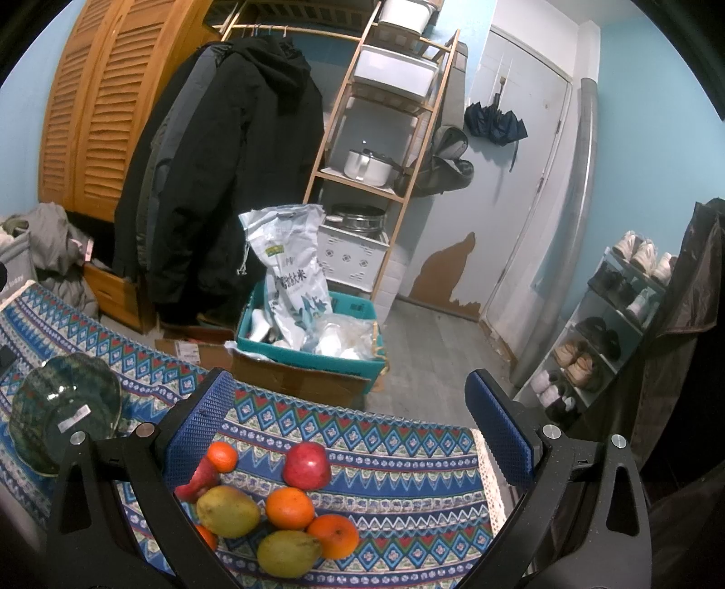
> Measure the straight-line distance from the surface at 353,448 to the surface at 503,103.
a) 83.4 cm b) 182.7 cm
b
> Tell me the distance from the viewpoint to the surface at 538,127.
a) 123.6 cm b) 191.9 cm
a
> What is the depth value of the surface at 353,448?
a) 74.8 cm b) 40.2 cm
b
